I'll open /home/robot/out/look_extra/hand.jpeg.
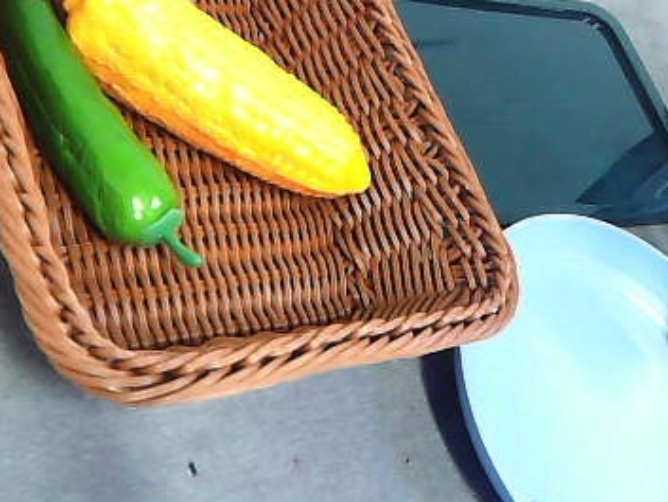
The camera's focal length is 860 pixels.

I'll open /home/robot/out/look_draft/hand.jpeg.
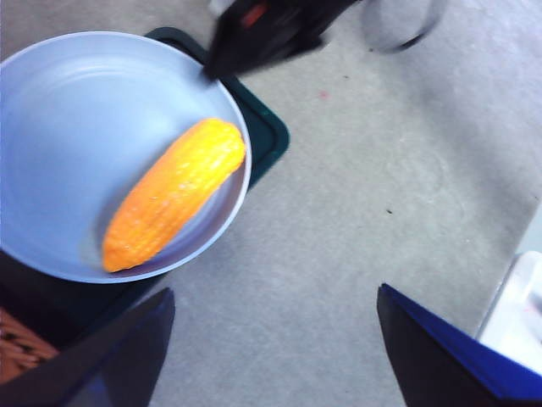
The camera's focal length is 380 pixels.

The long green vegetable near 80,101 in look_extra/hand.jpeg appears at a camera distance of 30.9 cm.
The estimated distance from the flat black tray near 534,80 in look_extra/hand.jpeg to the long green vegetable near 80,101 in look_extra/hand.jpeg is 31.3 cm.
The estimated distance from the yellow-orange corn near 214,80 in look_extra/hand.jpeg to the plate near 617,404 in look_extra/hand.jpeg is 25.1 cm.
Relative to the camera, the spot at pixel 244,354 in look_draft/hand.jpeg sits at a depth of 29.1 cm.
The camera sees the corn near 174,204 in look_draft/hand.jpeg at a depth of 26.7 cm.
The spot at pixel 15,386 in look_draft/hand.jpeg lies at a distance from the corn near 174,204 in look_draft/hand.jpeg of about 20.0 cm.
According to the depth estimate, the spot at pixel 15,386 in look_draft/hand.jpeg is 7.1 cm from the camera.
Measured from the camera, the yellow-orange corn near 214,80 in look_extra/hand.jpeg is 33.2 cm away.
